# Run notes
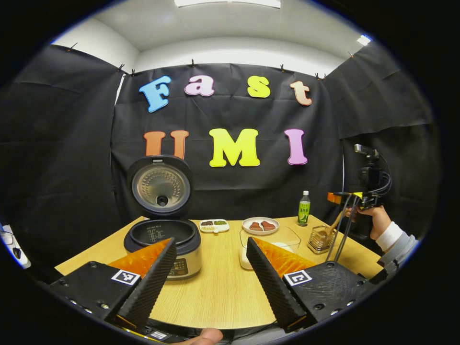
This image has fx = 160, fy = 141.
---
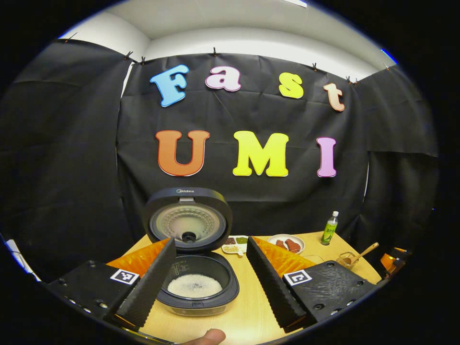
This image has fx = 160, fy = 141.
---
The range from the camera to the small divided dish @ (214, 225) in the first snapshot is 777mm.
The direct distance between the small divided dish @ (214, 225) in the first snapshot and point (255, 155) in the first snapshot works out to 589mm.
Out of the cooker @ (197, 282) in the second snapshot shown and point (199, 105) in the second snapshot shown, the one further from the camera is point (199, 105) in the second snapshot shown.
